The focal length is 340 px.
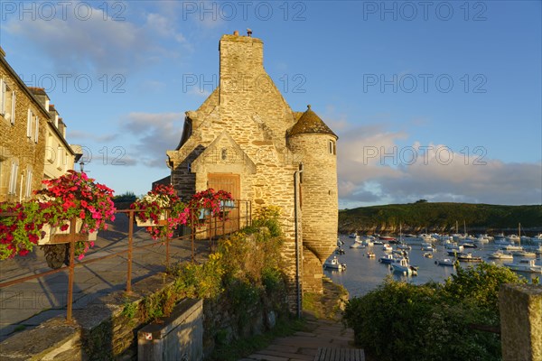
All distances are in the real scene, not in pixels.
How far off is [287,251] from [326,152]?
5.71 m

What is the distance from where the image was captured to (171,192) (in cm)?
793

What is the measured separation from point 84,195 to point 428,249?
74.8 metres

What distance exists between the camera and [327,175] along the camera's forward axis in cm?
1739

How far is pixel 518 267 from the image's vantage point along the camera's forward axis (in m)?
44.0

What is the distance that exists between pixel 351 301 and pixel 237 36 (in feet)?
42.6

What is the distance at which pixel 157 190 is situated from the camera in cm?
804

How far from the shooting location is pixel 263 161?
15.0 meters

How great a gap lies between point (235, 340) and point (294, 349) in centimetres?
190

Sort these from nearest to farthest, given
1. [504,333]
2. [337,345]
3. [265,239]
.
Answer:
[504,333], [337,345], [265,239]

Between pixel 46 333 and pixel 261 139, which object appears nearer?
pixel 46 333

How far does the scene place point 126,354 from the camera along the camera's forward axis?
4.31 m

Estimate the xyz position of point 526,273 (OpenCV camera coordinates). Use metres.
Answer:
(32.24, 11.70, 43.00)

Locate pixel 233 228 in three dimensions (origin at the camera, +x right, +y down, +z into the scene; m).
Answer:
(-1.47, 1.90, 13.38)

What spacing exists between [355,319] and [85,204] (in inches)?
291

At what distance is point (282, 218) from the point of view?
14812mm

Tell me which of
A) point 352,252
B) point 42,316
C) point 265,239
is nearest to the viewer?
point 42,316

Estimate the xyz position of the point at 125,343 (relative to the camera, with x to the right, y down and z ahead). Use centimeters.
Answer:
(-184, 206, 430)

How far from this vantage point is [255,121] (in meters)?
15.4

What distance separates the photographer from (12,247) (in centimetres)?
337

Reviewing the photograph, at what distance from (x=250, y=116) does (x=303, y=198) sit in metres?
5.02

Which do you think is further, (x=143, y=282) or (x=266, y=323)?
(x=266, y=323)

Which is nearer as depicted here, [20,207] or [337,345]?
[20,207]
